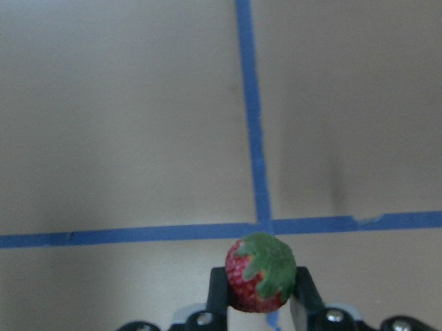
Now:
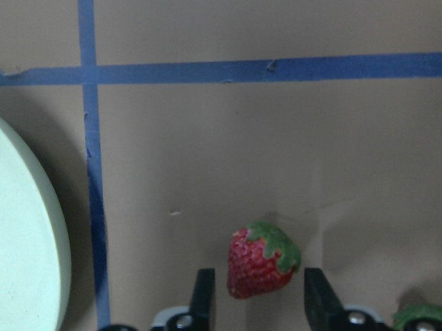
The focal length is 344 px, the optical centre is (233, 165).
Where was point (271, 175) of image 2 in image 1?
[78, 307]
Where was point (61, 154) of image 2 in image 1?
out of view
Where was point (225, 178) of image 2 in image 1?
[50, 311]
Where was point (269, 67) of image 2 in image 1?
[69, 236]
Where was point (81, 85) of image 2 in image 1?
out of view
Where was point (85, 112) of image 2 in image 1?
out of view
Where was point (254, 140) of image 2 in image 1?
[65, 284]
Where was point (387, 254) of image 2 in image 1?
out of view
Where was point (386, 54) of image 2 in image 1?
[133, 227]
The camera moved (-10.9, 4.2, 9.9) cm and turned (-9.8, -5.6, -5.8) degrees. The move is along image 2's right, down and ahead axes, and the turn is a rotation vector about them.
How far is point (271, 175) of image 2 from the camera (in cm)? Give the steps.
Same point in image 1: (78, 307)
Lens distortion: small
Corrected for the turn = (78, 307) rotated by (9.8, 5.6, 5.8) degrees = (114, 225)
Parallax in x = 114 - 271 = -157 px
Pixels from centre = 114 - 233 = -119 px
Depth = (focal length × move right - pixels from centre × move ahead) / parallax = (344 × (-10.9) - (-119) × 9.9) / (-157) = (-3749.6 - (-1178.1)) / (-157) = -2571.5 / (-157) = 16.4 cm
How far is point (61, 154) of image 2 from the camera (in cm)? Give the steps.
Same point in image 1: out of view, so can't triangulate
Depth ≈ 19.7 cm
